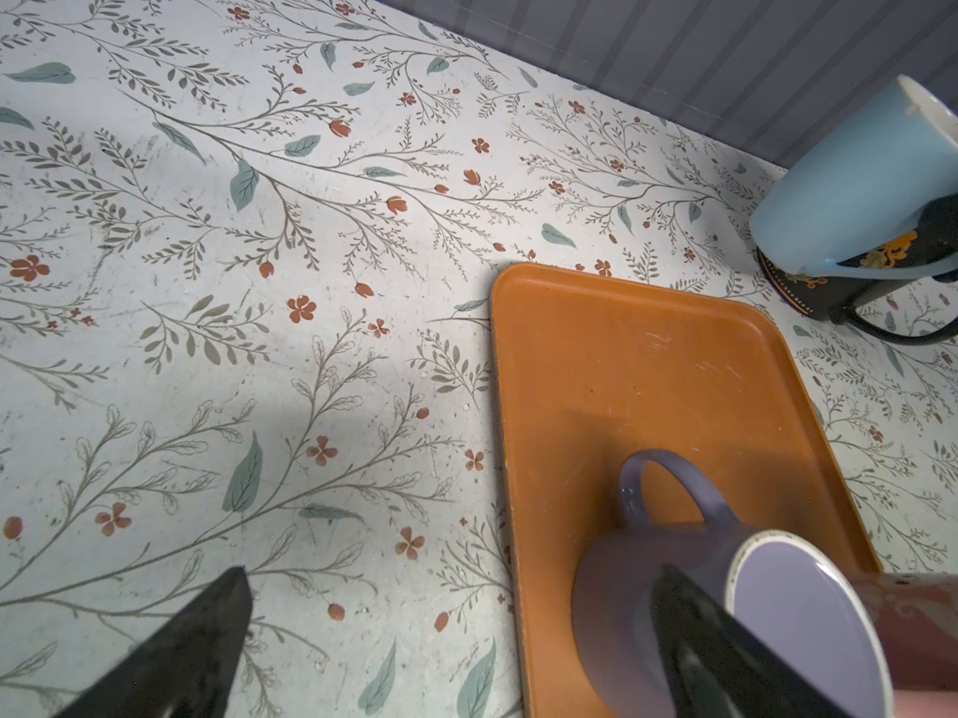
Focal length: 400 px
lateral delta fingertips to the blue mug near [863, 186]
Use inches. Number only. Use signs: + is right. +10.7
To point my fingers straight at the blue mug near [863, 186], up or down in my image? up
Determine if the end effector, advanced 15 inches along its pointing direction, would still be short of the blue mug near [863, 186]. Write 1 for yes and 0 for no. 0
